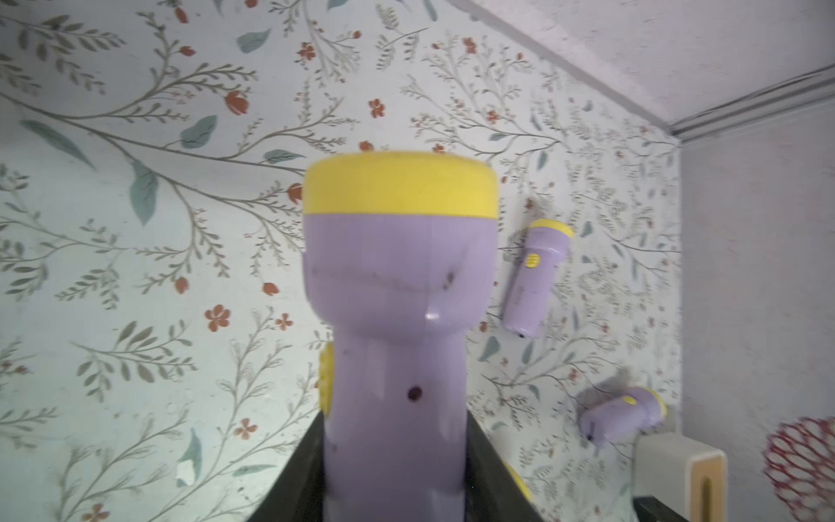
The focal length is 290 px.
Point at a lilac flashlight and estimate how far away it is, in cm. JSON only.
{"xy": [549, 234], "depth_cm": 31.5}
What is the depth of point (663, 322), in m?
0.442
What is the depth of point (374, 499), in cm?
6.4
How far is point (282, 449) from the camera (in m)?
0.217
